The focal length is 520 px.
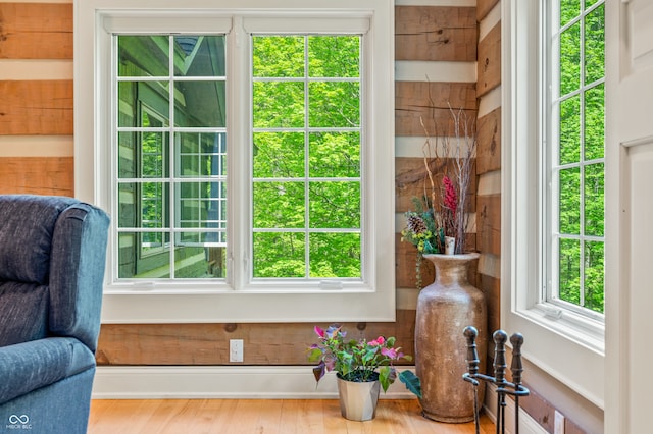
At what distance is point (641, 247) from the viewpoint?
1.21 m

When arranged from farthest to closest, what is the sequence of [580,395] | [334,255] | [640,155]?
[334,255] > [580,395] > [640,155]

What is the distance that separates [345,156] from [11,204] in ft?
5.56

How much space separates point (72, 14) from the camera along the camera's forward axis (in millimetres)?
2953

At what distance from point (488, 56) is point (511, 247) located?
1049 mm

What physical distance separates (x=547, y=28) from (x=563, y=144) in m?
0.53

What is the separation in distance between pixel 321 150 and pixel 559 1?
1.40 m

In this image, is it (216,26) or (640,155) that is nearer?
(640,155)

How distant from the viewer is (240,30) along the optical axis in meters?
2.95

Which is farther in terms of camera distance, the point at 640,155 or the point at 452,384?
the point at 452,384

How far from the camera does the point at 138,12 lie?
2.93m

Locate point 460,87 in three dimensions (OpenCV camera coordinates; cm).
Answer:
(75, -73, 294)

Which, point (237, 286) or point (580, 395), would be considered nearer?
point (580, 395)

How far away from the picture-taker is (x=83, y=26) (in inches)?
115

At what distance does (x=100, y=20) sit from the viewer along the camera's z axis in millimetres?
2945

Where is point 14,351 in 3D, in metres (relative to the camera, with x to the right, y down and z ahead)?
(-0.95, 0.41, 1.60)

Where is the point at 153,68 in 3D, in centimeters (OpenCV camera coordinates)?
(-99, -85, 300)

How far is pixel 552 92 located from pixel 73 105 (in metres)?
2.48

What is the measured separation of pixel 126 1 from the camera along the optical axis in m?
2.91

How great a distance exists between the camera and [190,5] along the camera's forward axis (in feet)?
9.57

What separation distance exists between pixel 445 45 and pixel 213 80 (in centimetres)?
133

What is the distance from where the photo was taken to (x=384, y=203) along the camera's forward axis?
293 centimetres

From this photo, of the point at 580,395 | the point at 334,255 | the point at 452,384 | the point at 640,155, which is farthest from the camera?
the point at 334,255
